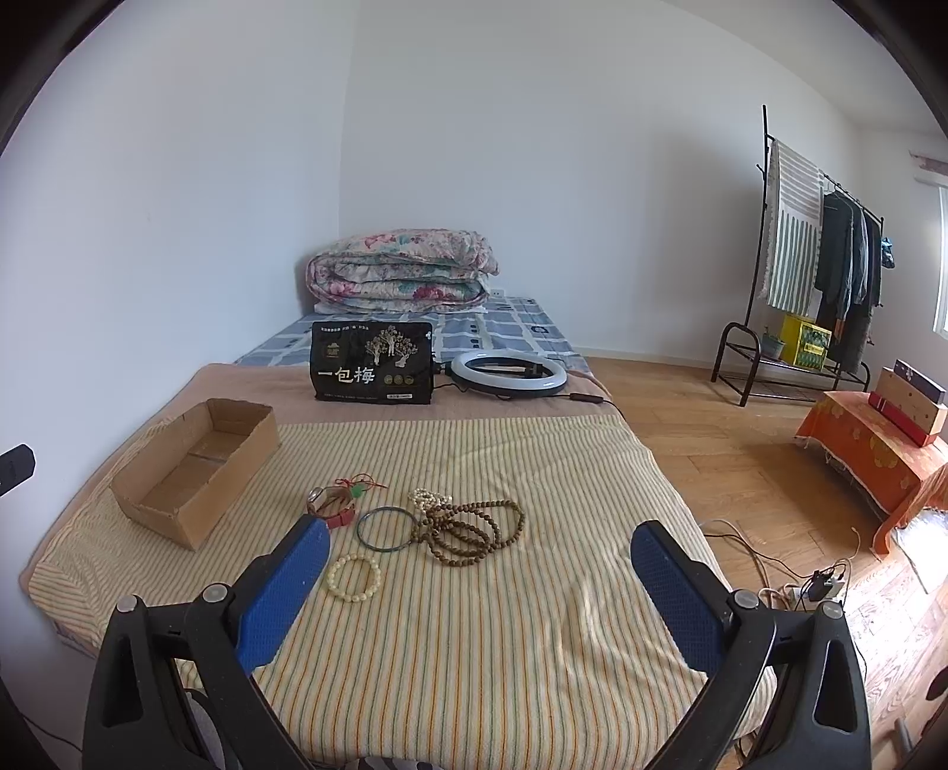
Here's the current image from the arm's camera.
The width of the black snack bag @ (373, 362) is 15 cm.
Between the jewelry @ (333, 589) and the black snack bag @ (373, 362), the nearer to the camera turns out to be the jewelry.
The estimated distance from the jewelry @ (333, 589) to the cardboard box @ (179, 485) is 32 cm.
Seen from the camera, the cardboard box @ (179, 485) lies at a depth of 40 cm.
